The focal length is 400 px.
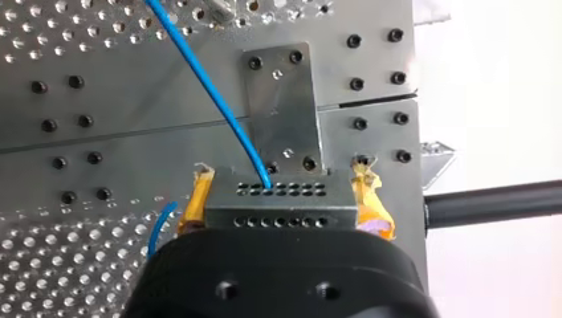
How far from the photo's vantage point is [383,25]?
0.309 m

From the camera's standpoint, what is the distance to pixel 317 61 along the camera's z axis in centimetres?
31.7

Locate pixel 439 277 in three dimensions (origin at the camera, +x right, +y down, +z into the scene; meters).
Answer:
(0.157, 0.107, 0.400)

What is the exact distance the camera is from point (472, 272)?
400mm

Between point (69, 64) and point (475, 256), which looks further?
point (475, 256)

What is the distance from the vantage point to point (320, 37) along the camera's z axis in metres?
0.313

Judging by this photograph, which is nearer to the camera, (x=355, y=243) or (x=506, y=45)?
(x=355, y=243)

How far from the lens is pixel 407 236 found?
34.6cm

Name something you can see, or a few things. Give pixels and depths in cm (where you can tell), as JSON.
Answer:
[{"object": "grey metal connector", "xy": [277, 206], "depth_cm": 10.6}, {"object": "blue cable", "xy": [212, 93]}]

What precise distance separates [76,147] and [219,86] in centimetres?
13.6

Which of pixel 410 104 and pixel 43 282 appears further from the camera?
pixel 43 282

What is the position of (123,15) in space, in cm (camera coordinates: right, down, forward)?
(-12.6, -12.3, 31.8)

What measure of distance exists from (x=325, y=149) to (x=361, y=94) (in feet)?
0.171

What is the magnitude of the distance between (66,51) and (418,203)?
1.039 feet

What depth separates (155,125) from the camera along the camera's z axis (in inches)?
13.26

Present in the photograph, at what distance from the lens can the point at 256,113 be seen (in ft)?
1.072

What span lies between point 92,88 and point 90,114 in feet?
0.073

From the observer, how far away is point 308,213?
106 mm
